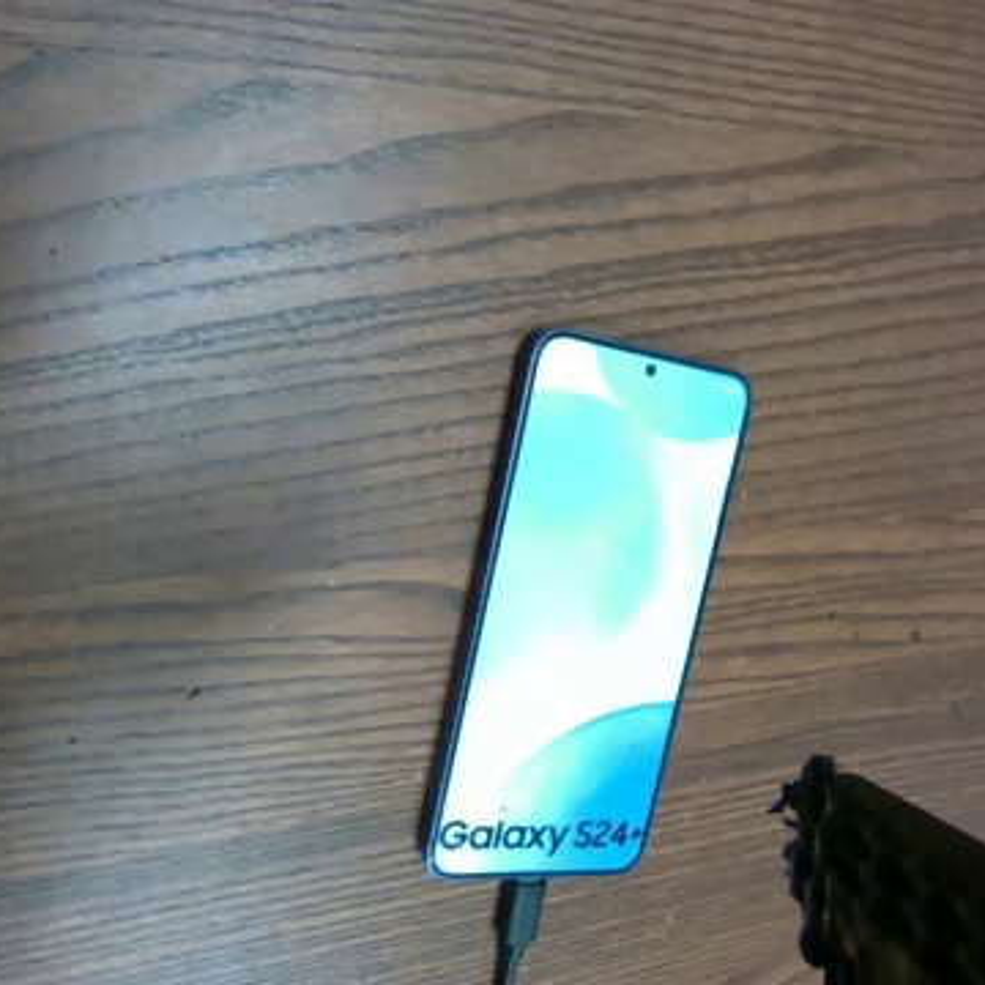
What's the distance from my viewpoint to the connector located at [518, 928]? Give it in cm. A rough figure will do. 27 cm.
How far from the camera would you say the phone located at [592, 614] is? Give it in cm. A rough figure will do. 25 cm.
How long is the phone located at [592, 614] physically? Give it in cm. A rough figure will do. 16 cm.
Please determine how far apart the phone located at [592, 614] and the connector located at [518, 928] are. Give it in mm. 101 mm.
